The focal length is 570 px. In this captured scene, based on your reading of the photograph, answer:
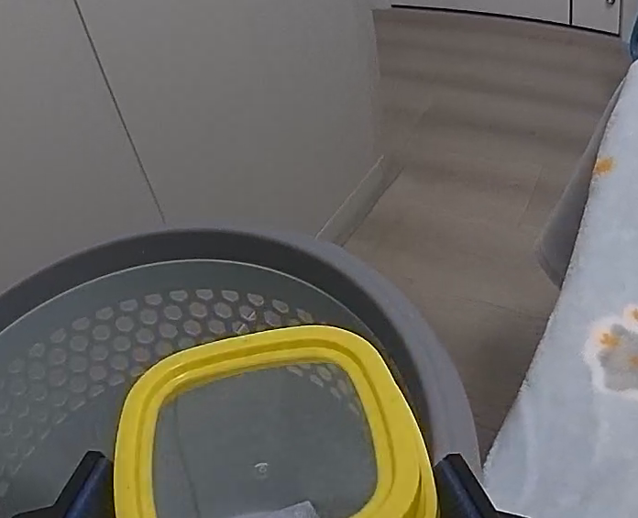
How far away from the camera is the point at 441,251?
0.928 m

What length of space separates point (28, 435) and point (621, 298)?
0.314 metres

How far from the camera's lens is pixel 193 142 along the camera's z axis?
615 millimetres

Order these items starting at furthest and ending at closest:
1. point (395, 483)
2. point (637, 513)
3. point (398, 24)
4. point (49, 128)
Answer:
1. point (398, 24)
2. point (49, 128)
3. point (637, 513)
4. point (395, 483)

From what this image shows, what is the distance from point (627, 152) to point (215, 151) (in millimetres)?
471

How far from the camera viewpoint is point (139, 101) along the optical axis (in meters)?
0.530

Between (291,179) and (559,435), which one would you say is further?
(291,179)

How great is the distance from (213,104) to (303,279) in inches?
17.20

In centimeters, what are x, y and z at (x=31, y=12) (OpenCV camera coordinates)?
(-23.5, -21.5, 39.8)

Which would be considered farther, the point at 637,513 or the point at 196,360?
the point at 637,513

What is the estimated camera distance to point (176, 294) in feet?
0.949

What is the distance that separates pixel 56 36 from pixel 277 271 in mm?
337

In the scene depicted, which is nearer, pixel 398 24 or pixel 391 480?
pixel 391 480

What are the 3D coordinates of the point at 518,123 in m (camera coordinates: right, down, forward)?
(0.449, -0.311, 1.190)

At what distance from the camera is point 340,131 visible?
887 millimetres

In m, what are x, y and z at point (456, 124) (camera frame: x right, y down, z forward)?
(0.309, -0.305, 1.217)

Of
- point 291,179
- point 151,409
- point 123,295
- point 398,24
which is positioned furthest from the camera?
point 398,24

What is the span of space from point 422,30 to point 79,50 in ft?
4.706

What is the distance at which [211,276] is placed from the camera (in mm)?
278

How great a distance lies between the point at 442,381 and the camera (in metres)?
0.177

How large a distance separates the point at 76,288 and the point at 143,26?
0.341m

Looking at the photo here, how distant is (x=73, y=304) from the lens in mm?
279

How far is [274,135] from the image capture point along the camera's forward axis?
74.3 cm
